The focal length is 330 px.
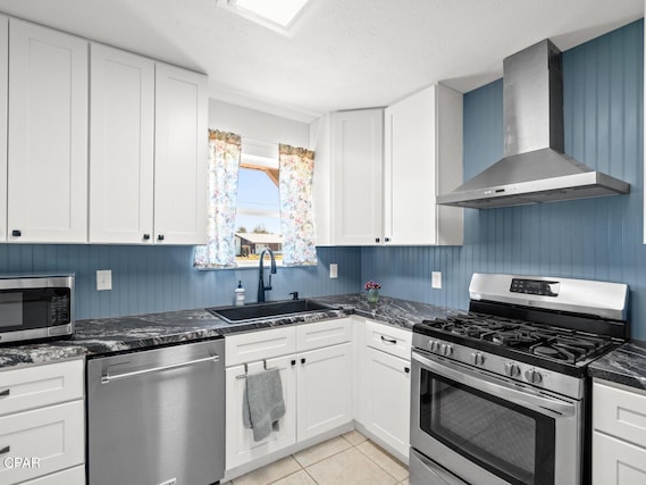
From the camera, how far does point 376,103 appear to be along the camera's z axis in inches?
104

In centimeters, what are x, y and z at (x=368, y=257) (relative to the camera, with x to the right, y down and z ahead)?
(44, 14, 320)

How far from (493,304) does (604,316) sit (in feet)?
1.85

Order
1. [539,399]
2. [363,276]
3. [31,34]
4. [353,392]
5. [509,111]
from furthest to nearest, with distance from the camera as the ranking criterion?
1. [363,276]
2. [353,392]
3. [509,111]
4. [31,34]
5. [539,399]

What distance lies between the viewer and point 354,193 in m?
2.73

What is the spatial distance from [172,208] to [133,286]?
23.4 inches

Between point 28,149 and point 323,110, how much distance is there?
193cm

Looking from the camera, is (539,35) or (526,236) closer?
(539,35)

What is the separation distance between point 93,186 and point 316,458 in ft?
6.98

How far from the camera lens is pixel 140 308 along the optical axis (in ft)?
7.05

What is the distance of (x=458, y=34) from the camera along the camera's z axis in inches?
69.1

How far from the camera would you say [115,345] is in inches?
60.9

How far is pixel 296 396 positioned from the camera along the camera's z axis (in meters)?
2.15

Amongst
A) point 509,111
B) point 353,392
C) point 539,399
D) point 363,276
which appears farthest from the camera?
point 363,276

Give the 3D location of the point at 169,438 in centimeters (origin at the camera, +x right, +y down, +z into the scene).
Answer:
(-80, 102, 171)

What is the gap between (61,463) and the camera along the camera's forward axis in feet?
4.73

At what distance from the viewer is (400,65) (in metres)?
2.05

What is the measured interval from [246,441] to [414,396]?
103 centimetres

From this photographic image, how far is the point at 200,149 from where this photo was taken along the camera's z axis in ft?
6.96

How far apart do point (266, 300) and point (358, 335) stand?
783 mm

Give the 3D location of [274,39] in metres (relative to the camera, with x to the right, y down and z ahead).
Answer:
(-0.26, -1.09, 1.77)

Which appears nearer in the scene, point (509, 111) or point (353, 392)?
point (509, 111)

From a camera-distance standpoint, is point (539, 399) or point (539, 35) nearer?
point (539, 399)
